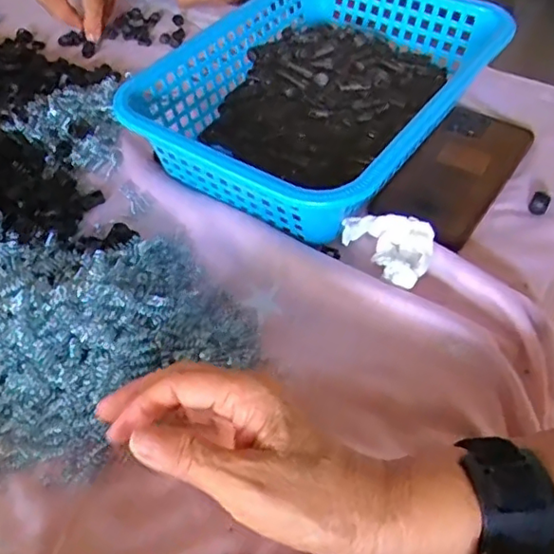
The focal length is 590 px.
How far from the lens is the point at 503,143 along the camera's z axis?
0.513 metres

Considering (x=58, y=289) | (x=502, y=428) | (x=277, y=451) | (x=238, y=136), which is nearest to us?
(x=277, y=451)

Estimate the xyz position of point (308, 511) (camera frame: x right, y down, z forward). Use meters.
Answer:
(0.013, 0.099, 0.254)

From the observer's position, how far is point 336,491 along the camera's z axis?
0.855 feet

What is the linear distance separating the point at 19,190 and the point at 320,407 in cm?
28.9

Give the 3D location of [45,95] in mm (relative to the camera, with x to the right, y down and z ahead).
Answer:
(-215, -169, 531)

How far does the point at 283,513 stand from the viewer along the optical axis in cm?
25.5

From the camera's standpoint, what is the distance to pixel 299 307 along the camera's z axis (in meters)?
0.410

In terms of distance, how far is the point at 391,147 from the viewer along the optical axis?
16.13 inches

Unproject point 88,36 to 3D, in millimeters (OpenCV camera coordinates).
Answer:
(-210, -269, 640)

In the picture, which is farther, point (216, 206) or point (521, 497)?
point (216, 206)

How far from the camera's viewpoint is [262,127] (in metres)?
0.502

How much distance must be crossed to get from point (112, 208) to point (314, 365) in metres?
0.217

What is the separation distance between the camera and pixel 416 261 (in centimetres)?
42.4

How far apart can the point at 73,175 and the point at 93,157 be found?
1.19 inches

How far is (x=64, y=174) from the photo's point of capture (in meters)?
0.489

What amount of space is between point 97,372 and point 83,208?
0.168 m

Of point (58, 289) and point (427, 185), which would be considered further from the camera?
point (427, 185)

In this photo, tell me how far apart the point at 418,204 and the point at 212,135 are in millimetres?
190

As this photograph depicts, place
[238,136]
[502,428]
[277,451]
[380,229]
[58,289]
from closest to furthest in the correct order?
[277,451] → [502,428] → [58,289] → [380,229] → [238,136]

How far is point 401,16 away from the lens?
0.557m

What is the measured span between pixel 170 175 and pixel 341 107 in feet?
0.508

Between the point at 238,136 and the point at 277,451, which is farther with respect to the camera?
the point at 238,136
